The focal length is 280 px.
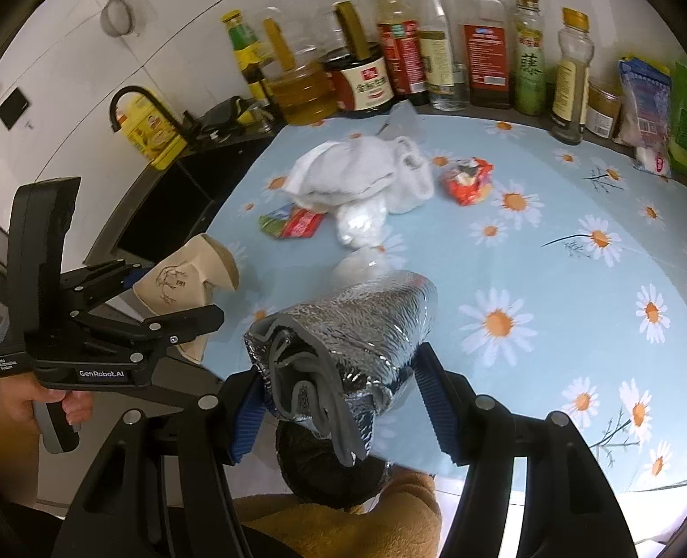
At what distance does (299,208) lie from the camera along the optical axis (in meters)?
0.307

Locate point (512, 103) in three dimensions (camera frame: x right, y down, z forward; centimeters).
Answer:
(26.0, -27.3, 30.0)

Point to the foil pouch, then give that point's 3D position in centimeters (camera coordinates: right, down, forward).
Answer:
(347,338), at (0.2, 2.1, 9.7)

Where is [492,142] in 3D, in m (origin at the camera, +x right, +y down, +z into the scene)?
(0.192, -0.177, 0.285)

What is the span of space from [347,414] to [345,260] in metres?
0.145

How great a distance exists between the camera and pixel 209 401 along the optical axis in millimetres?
73

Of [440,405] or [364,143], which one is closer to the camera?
[440,405]

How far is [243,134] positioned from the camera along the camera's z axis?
20.31 inches

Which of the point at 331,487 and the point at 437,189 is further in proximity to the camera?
the point at 331,487

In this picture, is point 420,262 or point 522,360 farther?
point 420,262

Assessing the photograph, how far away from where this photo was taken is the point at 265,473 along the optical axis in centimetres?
92.4

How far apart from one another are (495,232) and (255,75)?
0.491 meters

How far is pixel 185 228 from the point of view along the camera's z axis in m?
0.702

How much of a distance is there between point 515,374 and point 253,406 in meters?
0.184

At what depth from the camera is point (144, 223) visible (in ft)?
1.924

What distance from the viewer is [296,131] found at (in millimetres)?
432

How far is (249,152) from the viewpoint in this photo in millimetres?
516

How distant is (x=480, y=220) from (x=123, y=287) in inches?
12.77
